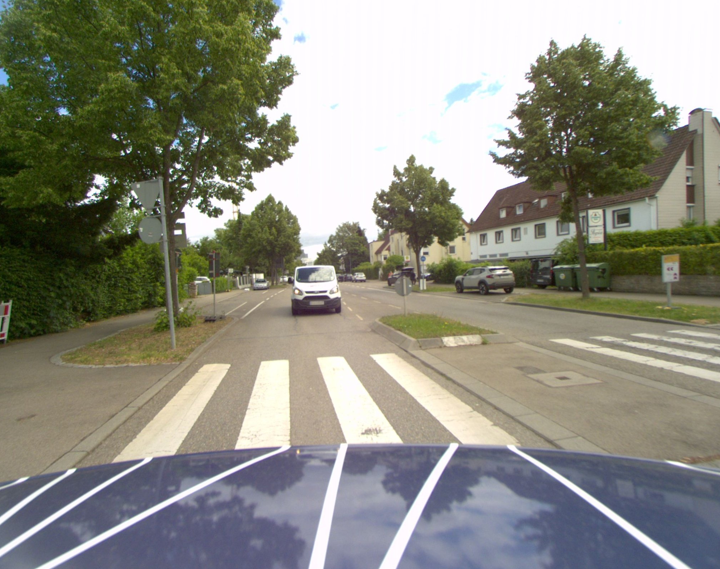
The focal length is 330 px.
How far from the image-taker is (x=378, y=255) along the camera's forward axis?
76633mm

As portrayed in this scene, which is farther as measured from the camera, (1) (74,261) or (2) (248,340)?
(1) (74,261)

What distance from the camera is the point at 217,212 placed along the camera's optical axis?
12.0 m

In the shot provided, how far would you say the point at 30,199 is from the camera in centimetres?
653

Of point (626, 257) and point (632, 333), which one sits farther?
point (626, 257)

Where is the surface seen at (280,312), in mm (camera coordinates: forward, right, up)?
(14853, -3727, -1287)

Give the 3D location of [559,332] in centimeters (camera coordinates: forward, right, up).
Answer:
(832, 490, -119)

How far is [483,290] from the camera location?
62.2 feet

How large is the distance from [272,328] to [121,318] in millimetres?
8194

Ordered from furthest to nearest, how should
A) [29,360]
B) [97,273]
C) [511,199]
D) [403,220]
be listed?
1. [511,199]
2. [403,220]
3. [97,273]
4. [29,360]

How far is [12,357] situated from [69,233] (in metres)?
3.96

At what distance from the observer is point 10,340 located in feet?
26.1

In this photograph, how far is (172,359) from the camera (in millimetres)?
6461

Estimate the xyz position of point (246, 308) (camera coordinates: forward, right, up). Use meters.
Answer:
(17.01, -6.08, -1.28)

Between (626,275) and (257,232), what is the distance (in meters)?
37.9

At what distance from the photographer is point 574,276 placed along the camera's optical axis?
17.8m

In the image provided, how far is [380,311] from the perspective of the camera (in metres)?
13.6

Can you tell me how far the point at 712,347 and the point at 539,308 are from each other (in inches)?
247

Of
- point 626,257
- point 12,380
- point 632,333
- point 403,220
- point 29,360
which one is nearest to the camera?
point 12,380

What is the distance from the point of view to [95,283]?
11677mm

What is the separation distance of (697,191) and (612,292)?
56.2 ft

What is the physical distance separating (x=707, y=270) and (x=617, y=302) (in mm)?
3953

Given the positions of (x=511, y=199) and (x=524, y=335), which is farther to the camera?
(x=511, y=199)
